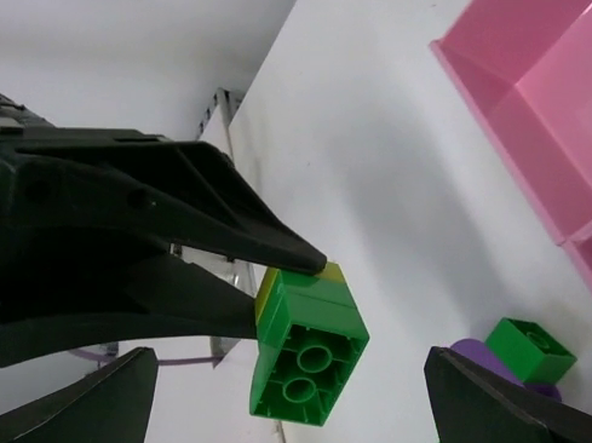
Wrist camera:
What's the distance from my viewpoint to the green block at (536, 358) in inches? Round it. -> 9 inches
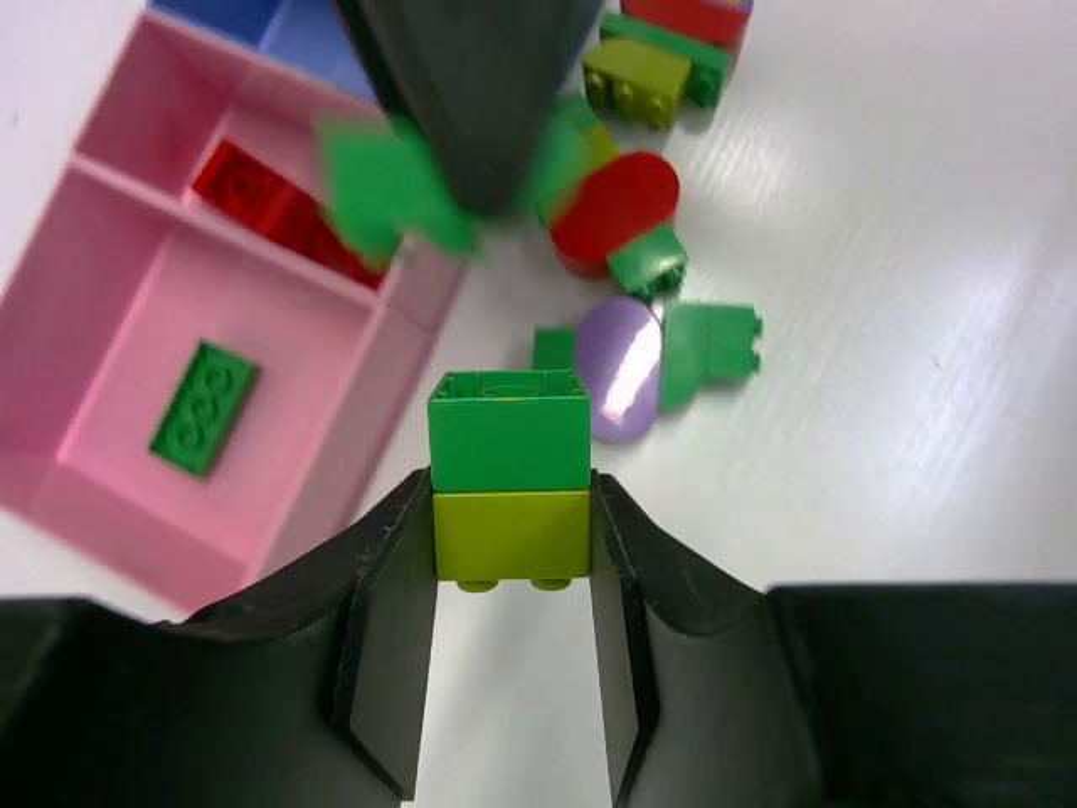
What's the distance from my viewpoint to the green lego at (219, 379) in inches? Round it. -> 13 inches
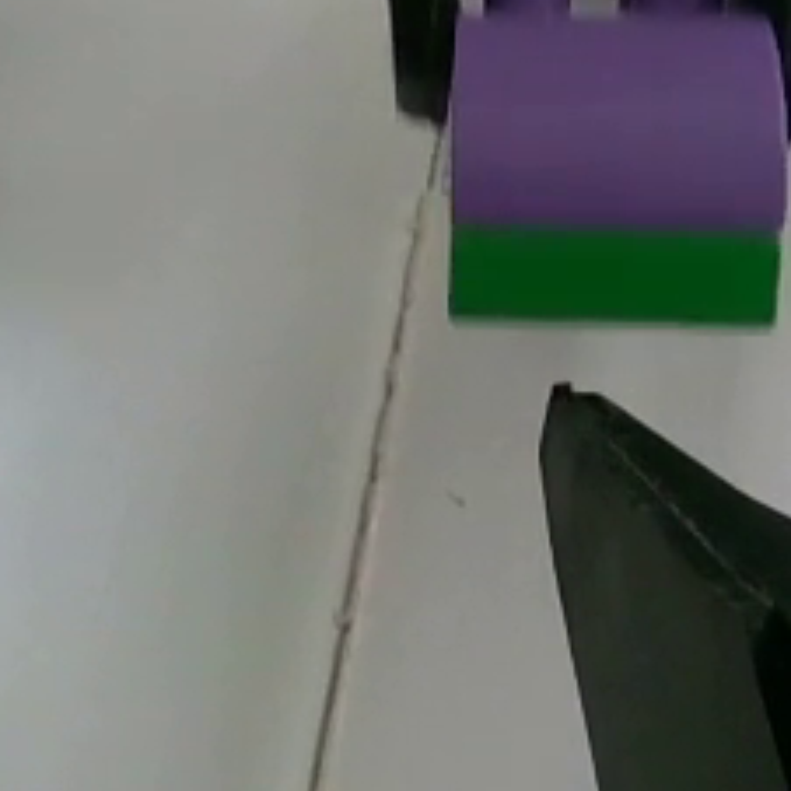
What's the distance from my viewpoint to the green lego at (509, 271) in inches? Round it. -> 5 inches
